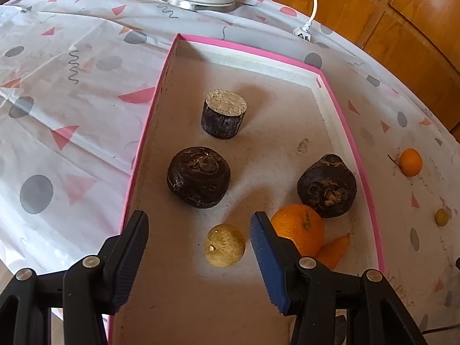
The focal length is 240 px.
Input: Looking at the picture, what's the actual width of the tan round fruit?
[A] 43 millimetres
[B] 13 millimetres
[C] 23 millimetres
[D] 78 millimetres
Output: [C]
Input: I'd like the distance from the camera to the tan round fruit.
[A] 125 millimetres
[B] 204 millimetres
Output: [A]
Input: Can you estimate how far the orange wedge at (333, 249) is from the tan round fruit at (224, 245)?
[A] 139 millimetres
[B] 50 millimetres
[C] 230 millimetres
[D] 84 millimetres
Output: [D]
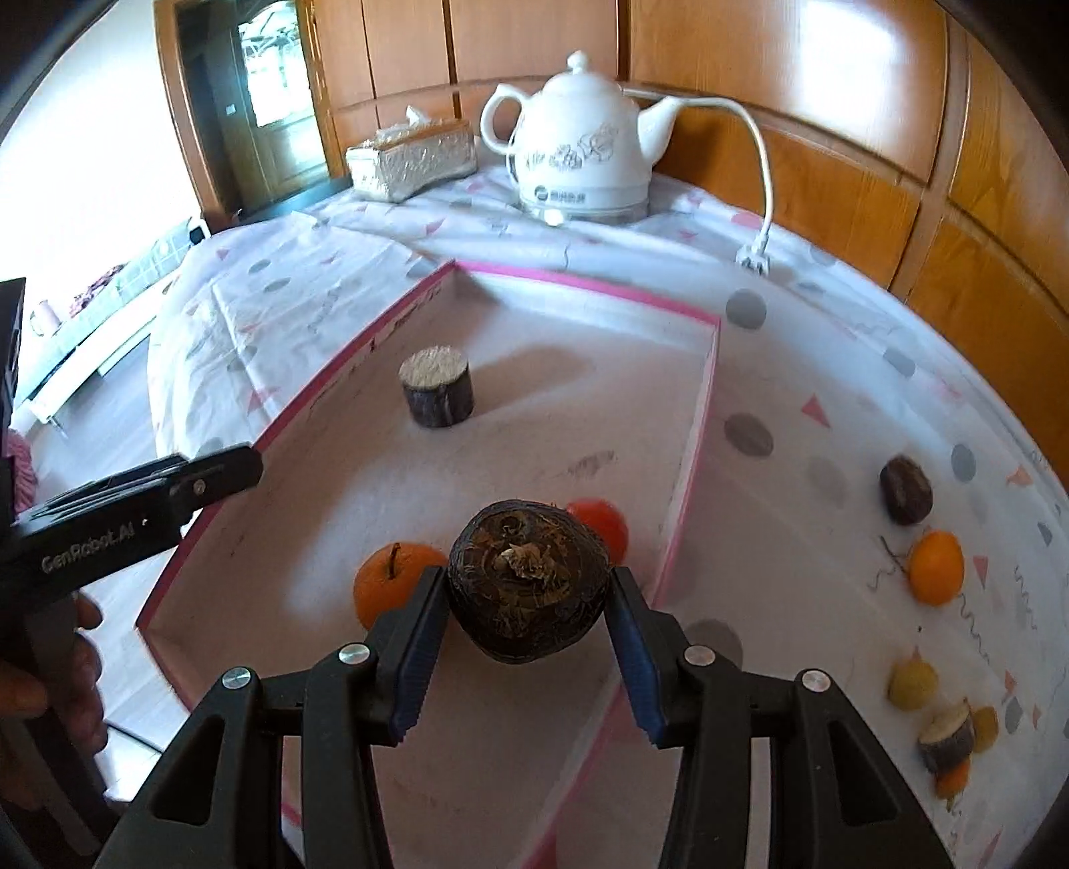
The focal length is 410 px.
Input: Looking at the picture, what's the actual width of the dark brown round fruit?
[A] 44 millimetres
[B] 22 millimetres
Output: [A]
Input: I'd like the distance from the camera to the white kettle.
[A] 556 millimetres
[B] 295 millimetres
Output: [B]
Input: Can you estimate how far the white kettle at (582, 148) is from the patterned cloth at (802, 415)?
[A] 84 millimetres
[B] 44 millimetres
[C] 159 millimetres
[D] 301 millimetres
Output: [D]
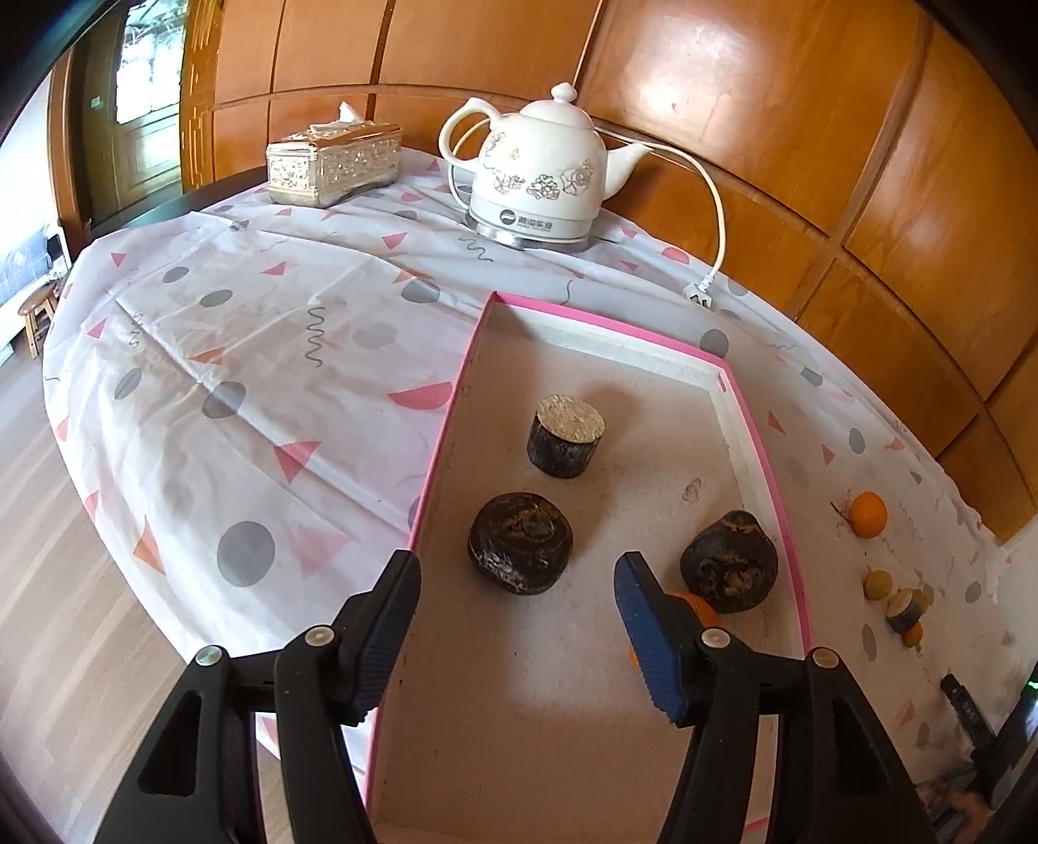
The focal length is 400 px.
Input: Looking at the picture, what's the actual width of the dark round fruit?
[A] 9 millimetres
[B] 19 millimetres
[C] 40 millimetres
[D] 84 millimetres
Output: [C]
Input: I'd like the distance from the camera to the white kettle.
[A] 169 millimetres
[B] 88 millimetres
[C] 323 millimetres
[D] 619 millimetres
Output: [C]
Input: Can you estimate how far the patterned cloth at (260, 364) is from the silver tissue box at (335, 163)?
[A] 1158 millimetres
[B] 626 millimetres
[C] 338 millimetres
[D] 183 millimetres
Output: [C]
